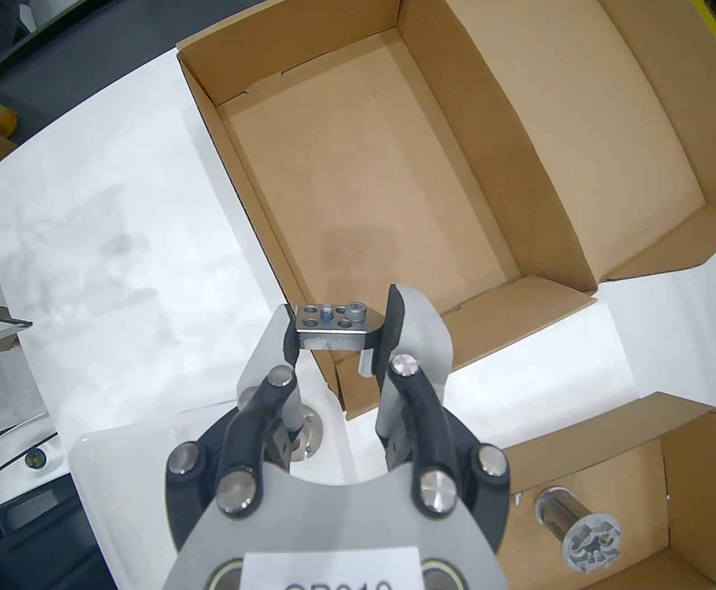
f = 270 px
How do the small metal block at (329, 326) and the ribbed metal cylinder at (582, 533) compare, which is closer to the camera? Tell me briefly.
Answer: I'd say the small metal block.
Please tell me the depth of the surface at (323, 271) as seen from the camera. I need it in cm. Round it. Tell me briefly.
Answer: 27 cm or so.
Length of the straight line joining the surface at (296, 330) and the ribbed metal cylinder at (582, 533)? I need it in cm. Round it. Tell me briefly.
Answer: roughly 31 cm
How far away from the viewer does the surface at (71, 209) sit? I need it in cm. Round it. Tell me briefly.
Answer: Roughly 27 cm.
